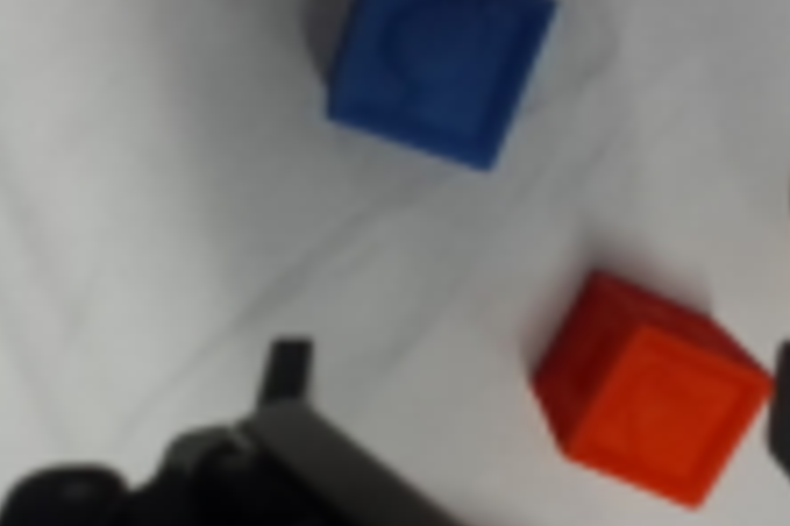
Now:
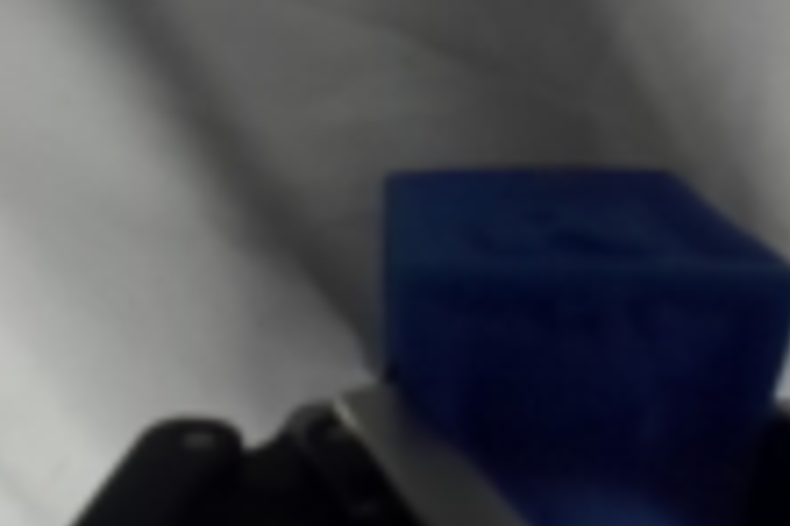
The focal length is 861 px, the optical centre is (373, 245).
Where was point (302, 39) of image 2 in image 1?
out of view
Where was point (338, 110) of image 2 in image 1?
out of view
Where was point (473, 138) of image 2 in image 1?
out of view
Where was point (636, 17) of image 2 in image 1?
out of view
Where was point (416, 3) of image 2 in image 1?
out of view
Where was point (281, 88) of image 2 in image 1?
out of view
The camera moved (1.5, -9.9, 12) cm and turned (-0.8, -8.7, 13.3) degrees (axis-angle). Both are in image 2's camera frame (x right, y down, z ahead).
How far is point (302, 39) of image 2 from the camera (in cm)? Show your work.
Same point in image 1: out of view, so can't triangulate
Depth by eye ≈ 16.4 cm
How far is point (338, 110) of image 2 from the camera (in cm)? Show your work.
Same point in image 1: out of view, so can't triangulate
Depth by eye ≈ 16.8 cm
